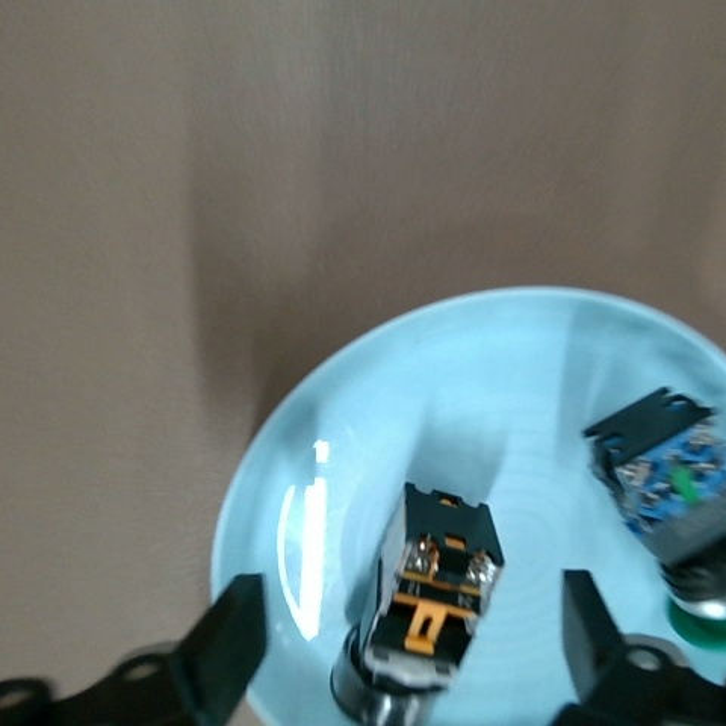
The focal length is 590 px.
Where does the pale blue plate at (342,439) sit, left or right, with respect to the gripper?
Options: right | left
left
Give the up/down error between the gripper's forward axis and the pale blue plate at (342,439), measured in the wrist camera view.
Options: up by 3.9 cm | down by 3.9 cm
up by 3.9 cm
Along the gripper's pointing direction, how far is the fingertip plane from the pale blue plate at (342,439)?
Options: 4.4 cm | 2.1 cm
2.1 cm
